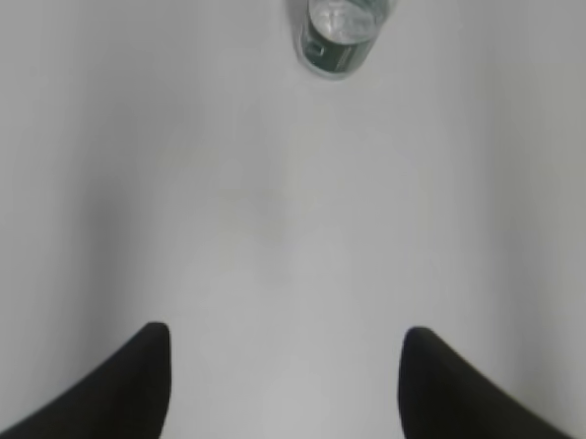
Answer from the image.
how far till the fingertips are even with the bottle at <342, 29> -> 28.1 centimetres
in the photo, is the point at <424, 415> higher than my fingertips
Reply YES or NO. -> NO
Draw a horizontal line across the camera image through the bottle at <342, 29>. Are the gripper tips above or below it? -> below
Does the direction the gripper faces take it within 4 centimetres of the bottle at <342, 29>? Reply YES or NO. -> NO
